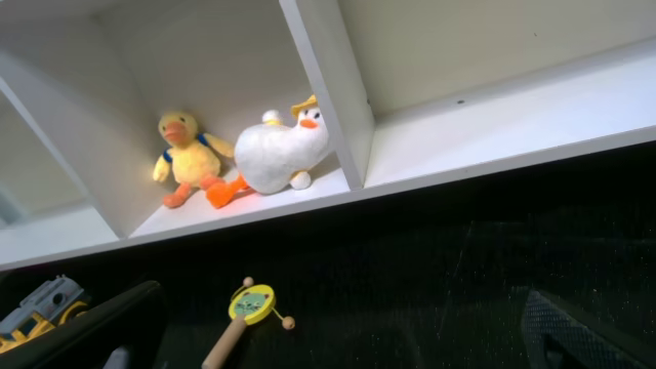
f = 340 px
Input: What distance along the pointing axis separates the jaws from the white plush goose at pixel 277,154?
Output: Approximately 24.5 cm.
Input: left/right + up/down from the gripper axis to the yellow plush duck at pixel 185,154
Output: In gripper coordinates, pointing the fingers straight at the yellow plush duck at pixel 185,154 calls for a shift of 20.1 cm to the left and 10.4 cm down.
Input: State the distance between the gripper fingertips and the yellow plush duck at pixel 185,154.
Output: About 41.7 cm straight-line.
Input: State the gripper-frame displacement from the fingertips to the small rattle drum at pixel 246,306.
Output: 8.8 cm to the left, 20.4 cm down and 17.6 cm forward.
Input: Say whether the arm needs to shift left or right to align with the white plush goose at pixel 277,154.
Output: Hmm, left.
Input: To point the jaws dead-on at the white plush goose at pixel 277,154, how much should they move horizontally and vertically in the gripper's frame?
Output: Move 5.5 cm to the left and 5.9 cm down.
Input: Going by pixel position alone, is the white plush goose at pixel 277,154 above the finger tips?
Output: Yes.
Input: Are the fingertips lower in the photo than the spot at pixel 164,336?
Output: No.
